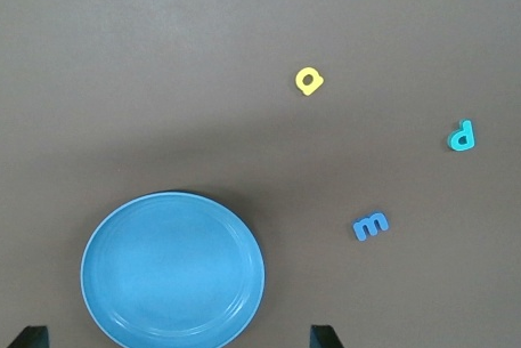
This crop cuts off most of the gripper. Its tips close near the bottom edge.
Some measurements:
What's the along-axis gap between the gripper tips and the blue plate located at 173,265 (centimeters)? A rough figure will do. 32 centimeters
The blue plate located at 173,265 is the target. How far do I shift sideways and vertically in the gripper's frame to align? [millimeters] Left by 29 millimeters / down by 75 millimeters
